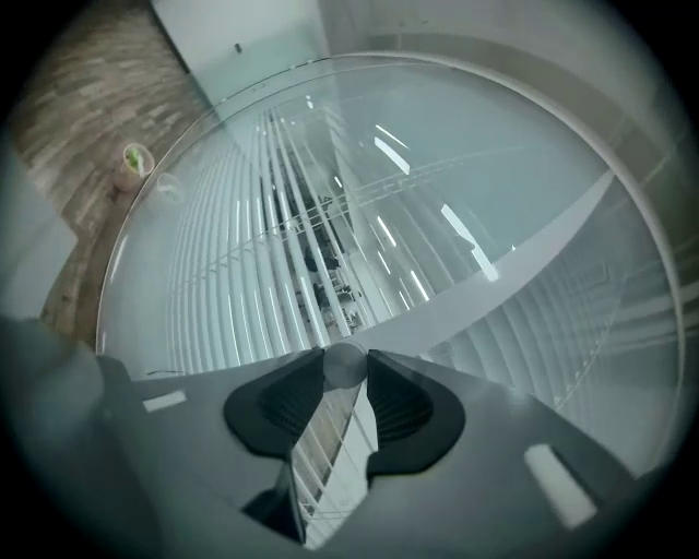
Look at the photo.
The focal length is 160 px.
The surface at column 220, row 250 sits 8.5 in from the camera.
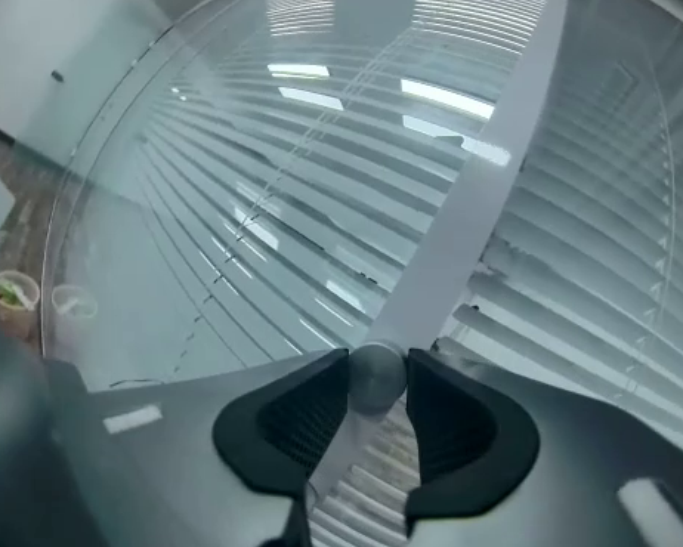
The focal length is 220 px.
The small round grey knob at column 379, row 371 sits 4.5 in from the camera.
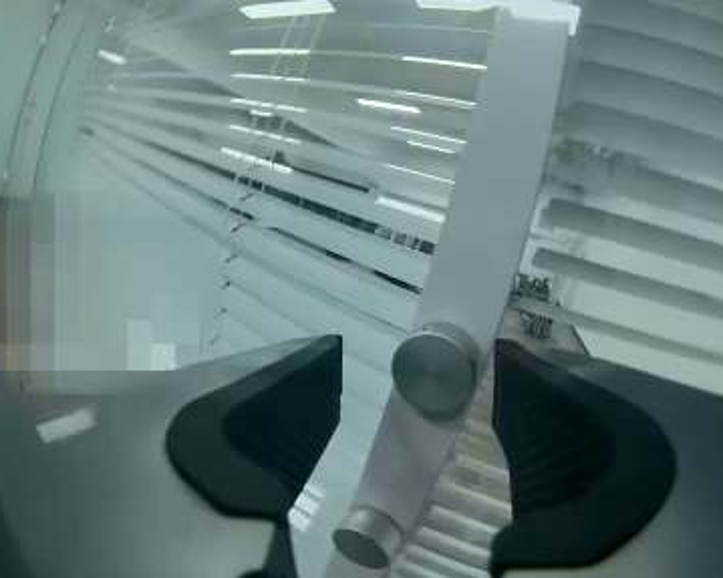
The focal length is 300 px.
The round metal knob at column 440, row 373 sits 4.7 in from the camera.
